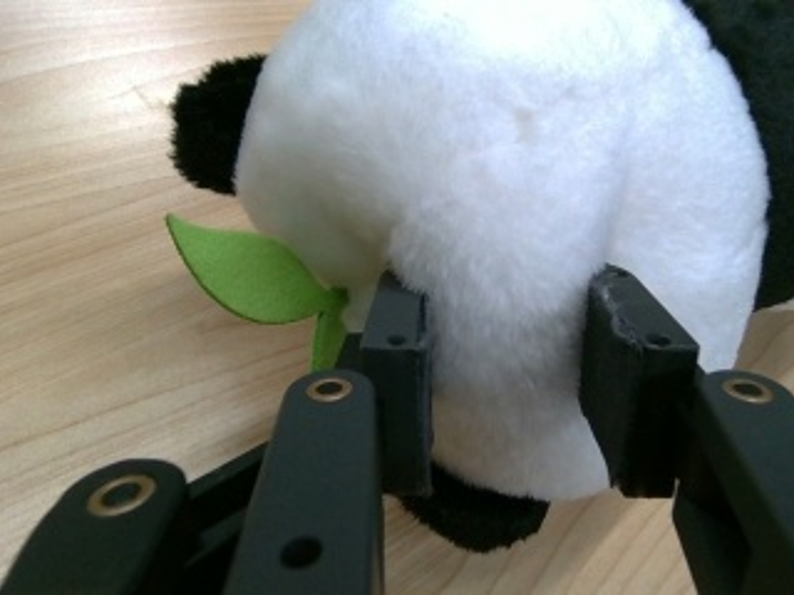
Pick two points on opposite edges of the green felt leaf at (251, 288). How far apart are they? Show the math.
Real size ≈ 1.9 cm
Opposite edges: (234, 312), (282, 246)
Apparent size = sqrt((282 - 234)^2 + (312 - 246)^2) = 82 px
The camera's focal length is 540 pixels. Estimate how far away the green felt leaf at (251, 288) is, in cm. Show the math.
Depth = focal length * real size / apparent size = 540 * 1.9 / 82 = 12.5 cm
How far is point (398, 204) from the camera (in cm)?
9.2
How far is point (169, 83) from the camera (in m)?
0.21
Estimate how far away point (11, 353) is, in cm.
14.2
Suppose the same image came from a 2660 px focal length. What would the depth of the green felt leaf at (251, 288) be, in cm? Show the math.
Depth = focal length * real size / apparent size = 2660 * 1.9 / 82 = 61.6 cm
